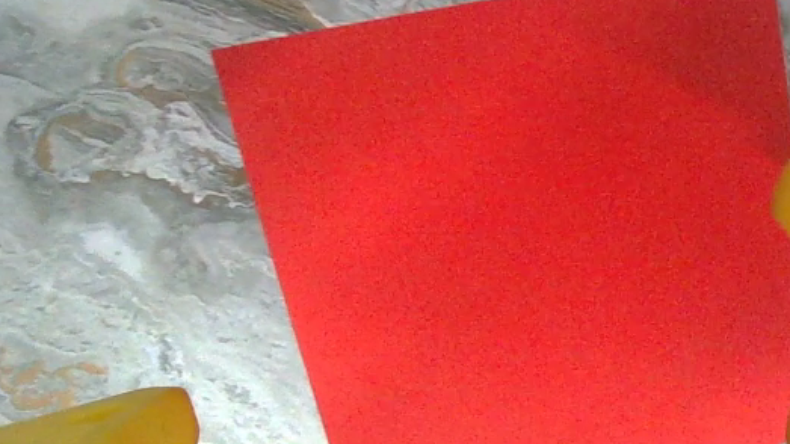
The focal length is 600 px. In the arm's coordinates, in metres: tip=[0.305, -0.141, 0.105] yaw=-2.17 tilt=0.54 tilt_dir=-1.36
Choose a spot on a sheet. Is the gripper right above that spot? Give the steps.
Sheet: pixel (518, 255)
Where the gripper would land: (373, 296)
Offset right in the picture ≈ 0.046 m
Offset up in the picture ≈ 0.010 m
Picture right, in the arm's axes = (cos(yaw), sin(yaw)) = (cos(-2.17), sin(-2.17)) = (-0.564, -0.826)
Picture up, in the arm's axes = (-sin(yaw), cos(yaw)) = (0.826, -0.564)
Move = offset right × picture right + offset up × picture up = 0.046 × (-0.564, -0.826) + 0.010 × (0.826, -0.564) = (-0.018, -0.044) m
Goal = tip + move = (0.305, -0.141) + (-0.018, -0.044) = (0.287, -0.185) m
Distance to move = √((-0.018)² + (-0.044)²) = 0.048 m
Lined up (within 0.02 m)? 0.048 ≥ 0.02, so no
